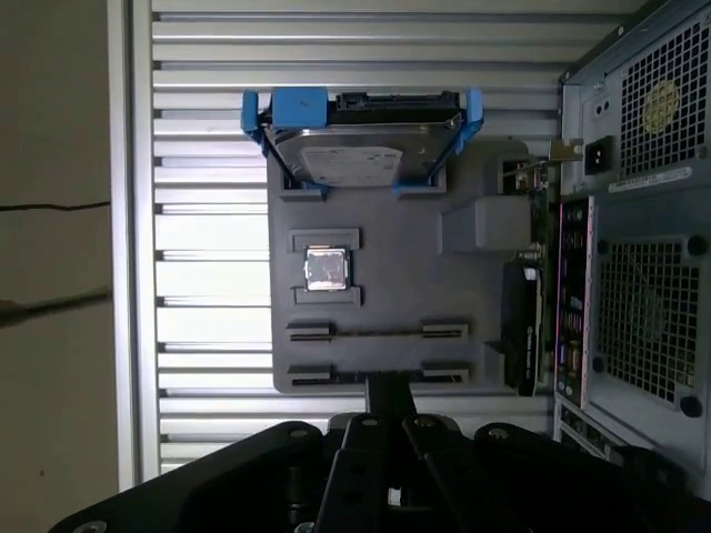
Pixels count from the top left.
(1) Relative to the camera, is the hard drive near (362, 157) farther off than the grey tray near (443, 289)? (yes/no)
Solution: no
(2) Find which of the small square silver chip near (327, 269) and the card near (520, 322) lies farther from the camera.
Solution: small square silver chip
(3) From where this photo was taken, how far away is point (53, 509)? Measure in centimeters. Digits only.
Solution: 119.8
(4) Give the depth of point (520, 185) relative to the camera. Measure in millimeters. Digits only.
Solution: 310
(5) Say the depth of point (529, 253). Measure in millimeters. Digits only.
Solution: 302
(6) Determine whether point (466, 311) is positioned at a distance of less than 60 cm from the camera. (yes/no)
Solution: yes
